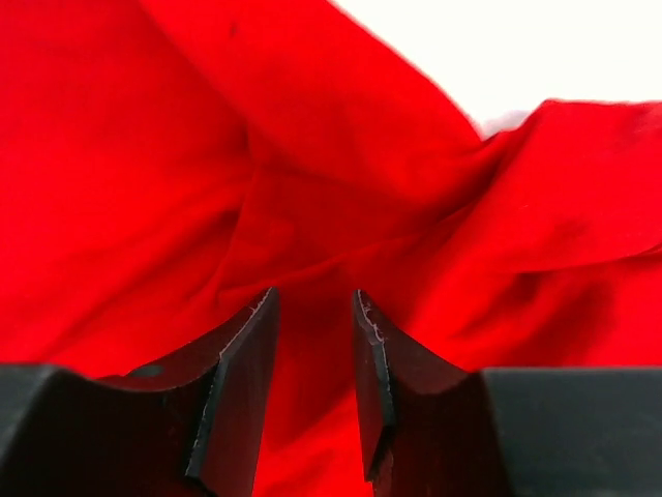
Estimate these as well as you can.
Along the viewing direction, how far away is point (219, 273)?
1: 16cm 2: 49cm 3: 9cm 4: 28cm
1: 16cm
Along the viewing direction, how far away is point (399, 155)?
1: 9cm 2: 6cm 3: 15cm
3: 15cm
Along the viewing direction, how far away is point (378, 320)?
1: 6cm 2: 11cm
2: 11cm
